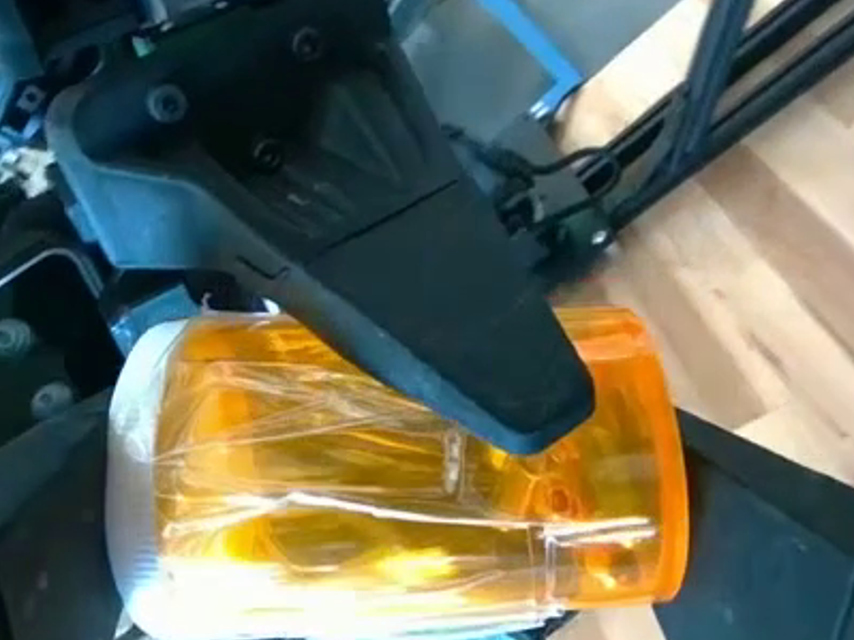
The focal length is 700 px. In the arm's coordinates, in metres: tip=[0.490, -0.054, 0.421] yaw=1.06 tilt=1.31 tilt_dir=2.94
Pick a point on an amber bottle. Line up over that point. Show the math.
Amber bottle: at (407, 467)
Spot straight below the gripper: (390, 418)
Gap right in the image ≈ 0.011 m
Gap up in the image ≈ -0.019 m
Image right, in the arm's axes = (cos(yaw), sin(yaw)) = (cos(1.06), sin(1.06)) = (0.489, 0.872)
Image up, in the arm's axes = (-sin(yaw), cos(yaw)) = (-0.872, 0.489)
Move = gap right × image right + gap up × image up = 0.011 × (0.489, 0.872) + (-0.019) × (-0.872, 0.489) = (0.022, 0.000) m
New position = tip + move = (0.490, -0.054) + (0.022, 0.000) = (0.512, -0.054) m
Distance to move = √(0.022² + 0.000²) = 0.022 m
Lined up before the move (within 0.02 m)? 0.022 ≥ 0.02, so no
